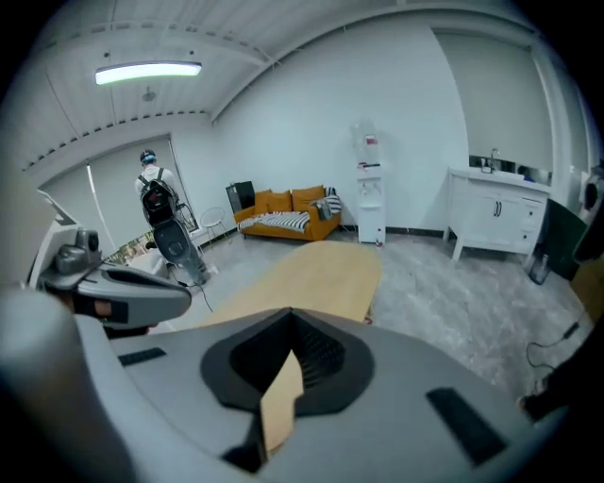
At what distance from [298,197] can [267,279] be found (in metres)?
1.556

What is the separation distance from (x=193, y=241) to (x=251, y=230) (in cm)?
143.5

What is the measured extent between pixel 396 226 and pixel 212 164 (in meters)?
3.453

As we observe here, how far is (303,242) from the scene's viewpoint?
6.363 ft

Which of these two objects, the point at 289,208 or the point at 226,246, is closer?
the point at 289,208

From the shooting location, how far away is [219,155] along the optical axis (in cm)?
259.5

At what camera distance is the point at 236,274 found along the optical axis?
1.591 meters

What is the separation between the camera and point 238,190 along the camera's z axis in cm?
245.0

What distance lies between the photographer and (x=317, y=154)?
5.549ft

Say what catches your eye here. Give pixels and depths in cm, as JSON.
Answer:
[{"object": "table", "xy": [317, 274], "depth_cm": 59.3}]

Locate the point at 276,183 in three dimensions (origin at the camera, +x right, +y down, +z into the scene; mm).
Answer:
(-322, -978, 2298)

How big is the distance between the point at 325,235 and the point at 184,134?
325.9cm

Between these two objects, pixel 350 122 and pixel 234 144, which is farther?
pixel 234 144

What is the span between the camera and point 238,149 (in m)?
2.402

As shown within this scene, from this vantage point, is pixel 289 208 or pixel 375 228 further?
pixel 289 208

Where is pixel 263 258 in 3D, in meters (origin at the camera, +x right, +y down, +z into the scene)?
(-0.402, 0.214, 1.797)

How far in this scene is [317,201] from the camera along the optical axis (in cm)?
146.7

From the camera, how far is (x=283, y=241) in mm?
2143
